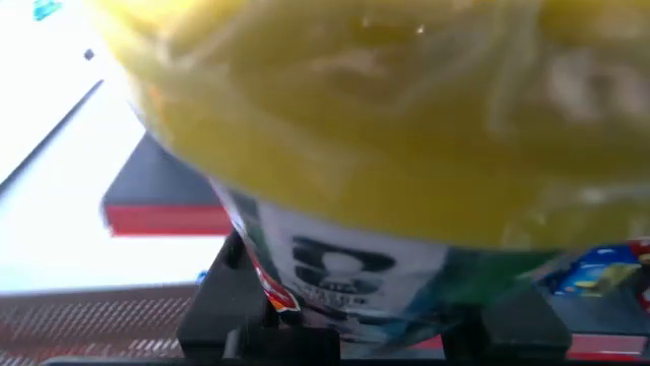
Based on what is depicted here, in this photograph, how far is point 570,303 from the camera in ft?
2.307

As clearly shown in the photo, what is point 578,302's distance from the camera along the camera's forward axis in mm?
700

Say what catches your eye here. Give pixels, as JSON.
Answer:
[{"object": "held can", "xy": [340, 269]}]

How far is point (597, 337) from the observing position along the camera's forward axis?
664 mm
